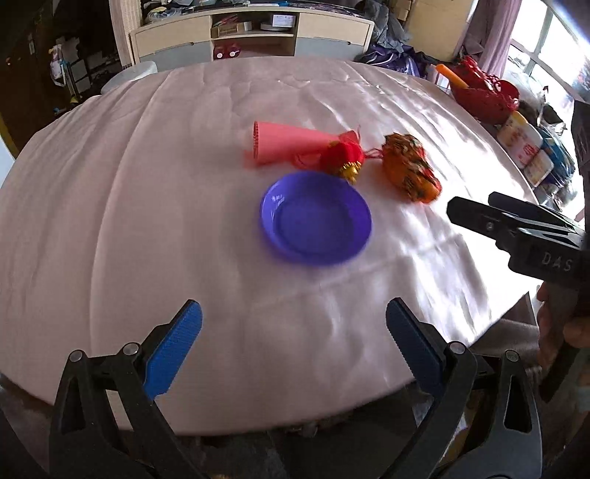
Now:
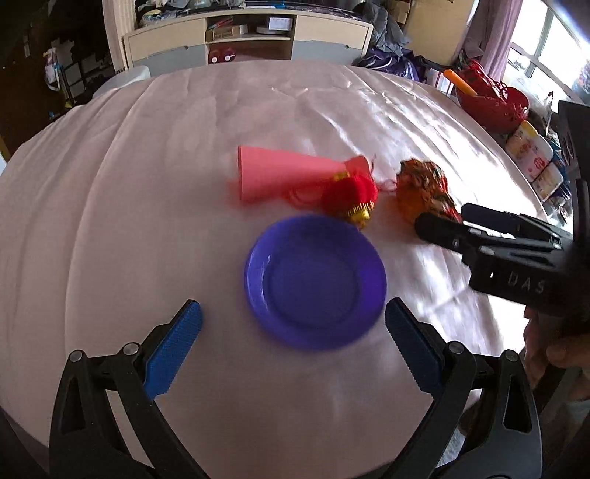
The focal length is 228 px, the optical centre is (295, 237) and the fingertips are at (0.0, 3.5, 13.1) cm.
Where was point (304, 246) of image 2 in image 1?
[306, 195]
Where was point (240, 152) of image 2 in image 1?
[256, 125]
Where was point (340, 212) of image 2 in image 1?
[335, 171]
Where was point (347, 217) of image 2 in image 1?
[339, 174]
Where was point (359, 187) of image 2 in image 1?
[348, 150]
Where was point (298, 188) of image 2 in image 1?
[301, 154]
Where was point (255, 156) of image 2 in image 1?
[269, 129]
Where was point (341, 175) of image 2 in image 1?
[335, 143]
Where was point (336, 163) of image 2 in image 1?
[332, 136]
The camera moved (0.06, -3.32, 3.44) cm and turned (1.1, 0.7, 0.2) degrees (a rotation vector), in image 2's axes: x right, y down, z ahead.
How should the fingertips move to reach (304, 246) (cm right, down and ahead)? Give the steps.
In image 1: (306, 195)
Lens distortion: small
With the camera's turn undone = (306, 195) rotated by (-1.1, -0.7, -0.2) degrees = (303, 199)
Disparity in y = 199 − 246 = -47 px
Pixels from centre = 199 − 237 = -38 px
Depth = (focal length × move down − pixels from centre × move ahead) / disparity = (228 × (-3.32) − (-38) × 3.44) / (-47) = (-756.96 − (-130.72)) / (-47) = -626.24 / (-47) = 13.3 cm
Right of the camera = (x − centre x) × depth / focal length = (304 − 295) × 13.3 / 228 = 0.5 cm
Down from the camera = (y − centre y) × depth / focal length = (246 − 237) × 13.3 / 228 = 0.5 cm
From the fingertips = (right, down, depth) − fingertips = (0.5, 0.5, 13.3) − (0.0, 3.5, 13.1) = (0.5, -3.0, 0.2) cm
If I closed now, would that point be between the fingertips? no
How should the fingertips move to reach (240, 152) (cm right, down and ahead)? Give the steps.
In image 1: (256, 125)
Lens distortion: too large to triangulate
Depth ≈ 12.6 cm
Right of the camera ≈ -3.3 cm
Down from the camera ≈ -5.1 cm
From the fingertips = (right, down, depth) − fingertips = (-3.3, -5.1, 12.6) − (0.0, 3.5, 13.1) = (-3.3, -8.6, -0.5) cm
If I closed now, would that point be between the fingertips? no
